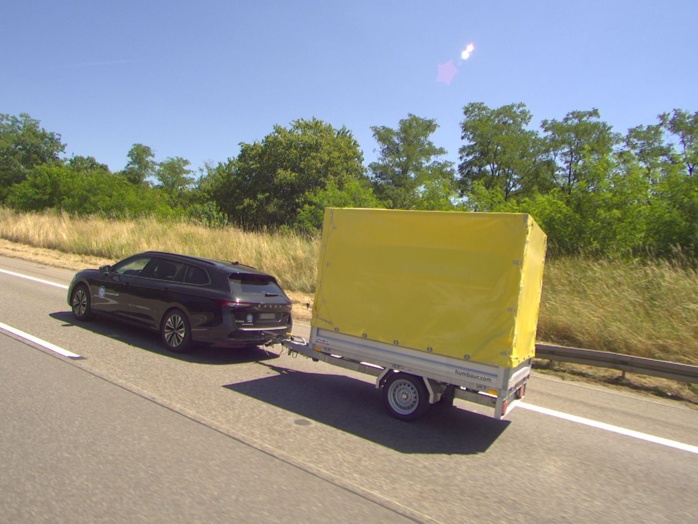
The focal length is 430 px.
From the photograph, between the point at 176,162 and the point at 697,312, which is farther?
the point at 176,162

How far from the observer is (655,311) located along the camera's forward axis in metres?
11.1

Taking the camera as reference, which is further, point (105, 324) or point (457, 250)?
point (105, 324)

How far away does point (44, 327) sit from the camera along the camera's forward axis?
6.77 meters

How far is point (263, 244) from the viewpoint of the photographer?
1857 centimetres

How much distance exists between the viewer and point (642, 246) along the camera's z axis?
14097 mm

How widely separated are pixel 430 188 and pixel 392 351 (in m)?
14.4

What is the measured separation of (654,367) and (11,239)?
3560cm

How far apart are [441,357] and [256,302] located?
2.55 metres

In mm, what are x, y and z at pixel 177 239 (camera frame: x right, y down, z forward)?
(-8795, -1090, 21738)

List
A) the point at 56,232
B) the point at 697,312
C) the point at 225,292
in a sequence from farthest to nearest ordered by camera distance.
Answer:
the point at 56,232 → the point at 697,312 → the point at 225,292

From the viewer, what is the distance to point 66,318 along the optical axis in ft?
25.6

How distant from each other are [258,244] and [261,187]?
946cm

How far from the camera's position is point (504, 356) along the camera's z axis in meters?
4.17

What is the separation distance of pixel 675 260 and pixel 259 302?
12.8 m

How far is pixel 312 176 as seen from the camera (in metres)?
25.8

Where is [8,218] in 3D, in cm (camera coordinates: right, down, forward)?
(-2637, -328, 3232)

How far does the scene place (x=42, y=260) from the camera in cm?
2210

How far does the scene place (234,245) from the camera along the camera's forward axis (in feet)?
63.6

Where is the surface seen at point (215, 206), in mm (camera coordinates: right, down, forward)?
(-9111, -3601, 29005)

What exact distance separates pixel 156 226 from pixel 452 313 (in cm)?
2248

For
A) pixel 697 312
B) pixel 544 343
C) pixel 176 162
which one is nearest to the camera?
pixel 544 343

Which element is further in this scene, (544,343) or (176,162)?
(176,162)
